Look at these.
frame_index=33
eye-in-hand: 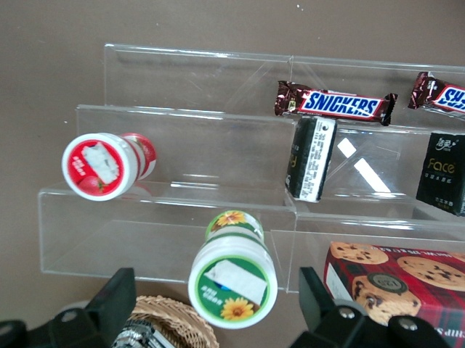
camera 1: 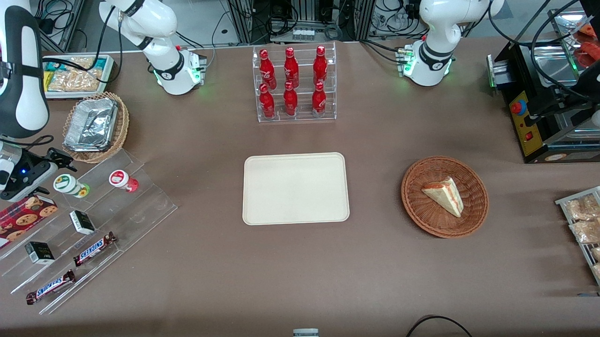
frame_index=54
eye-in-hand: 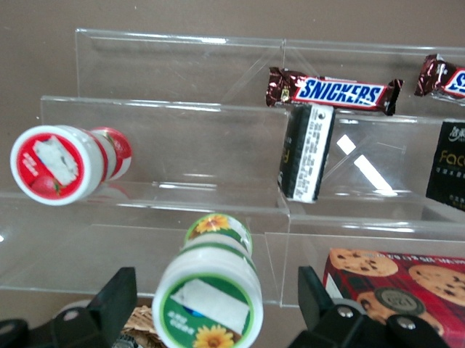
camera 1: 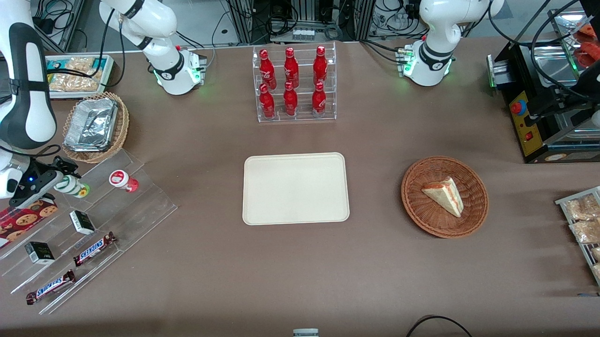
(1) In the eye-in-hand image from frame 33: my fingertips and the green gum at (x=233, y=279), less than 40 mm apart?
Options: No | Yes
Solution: Yes
